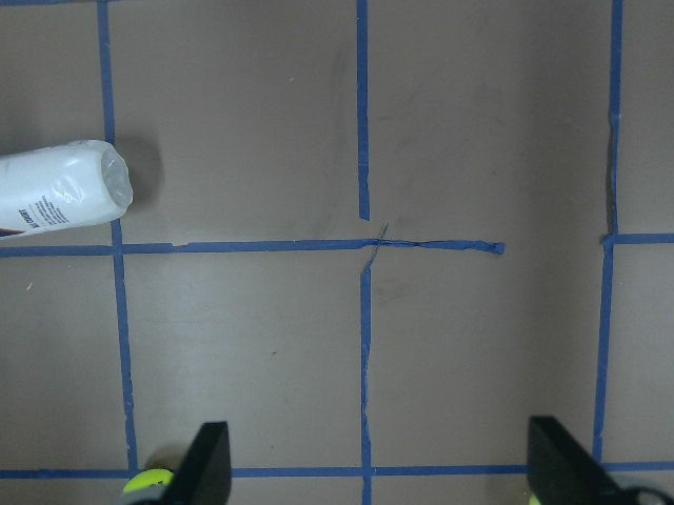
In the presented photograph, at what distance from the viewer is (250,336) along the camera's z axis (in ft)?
1.599

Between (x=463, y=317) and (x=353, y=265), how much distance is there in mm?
121

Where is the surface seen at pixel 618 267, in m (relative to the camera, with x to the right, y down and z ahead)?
(0.273, 0.013, 0.476)

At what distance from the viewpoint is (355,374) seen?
19.30 inches

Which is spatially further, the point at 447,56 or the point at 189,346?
the point at 189,346

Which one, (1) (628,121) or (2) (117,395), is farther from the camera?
(2) (117,395)

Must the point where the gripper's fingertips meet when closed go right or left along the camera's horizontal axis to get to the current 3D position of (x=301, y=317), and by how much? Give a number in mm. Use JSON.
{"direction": "left", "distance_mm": 49}

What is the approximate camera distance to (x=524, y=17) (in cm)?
45.1

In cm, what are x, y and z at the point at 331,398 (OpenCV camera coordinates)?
(-0.7, 14.5, 49.3)

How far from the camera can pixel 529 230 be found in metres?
0.473

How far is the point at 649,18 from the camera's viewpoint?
1.475ft

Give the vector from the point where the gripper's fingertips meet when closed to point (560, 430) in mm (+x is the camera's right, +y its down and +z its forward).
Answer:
(48, -10, -28)

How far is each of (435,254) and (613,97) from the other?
22.1 centimetres

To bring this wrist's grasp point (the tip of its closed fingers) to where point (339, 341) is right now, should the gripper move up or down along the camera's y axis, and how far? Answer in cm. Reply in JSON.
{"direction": "down", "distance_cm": 2.9}

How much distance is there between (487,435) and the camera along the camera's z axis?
49.5 centimetres

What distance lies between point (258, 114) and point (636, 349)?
1.434ft

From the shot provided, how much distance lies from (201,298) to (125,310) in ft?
0.254

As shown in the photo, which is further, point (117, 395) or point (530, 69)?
point (117, 395)

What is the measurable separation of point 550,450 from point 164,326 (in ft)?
1.399

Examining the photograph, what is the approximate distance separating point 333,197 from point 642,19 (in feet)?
1.085

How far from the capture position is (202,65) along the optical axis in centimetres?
46.1

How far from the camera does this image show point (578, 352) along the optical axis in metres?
0.485

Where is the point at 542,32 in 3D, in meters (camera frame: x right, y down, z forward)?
(0.190, -0.207, 0.453)

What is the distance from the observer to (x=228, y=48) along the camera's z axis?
459mm

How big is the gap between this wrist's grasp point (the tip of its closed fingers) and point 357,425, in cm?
35.5
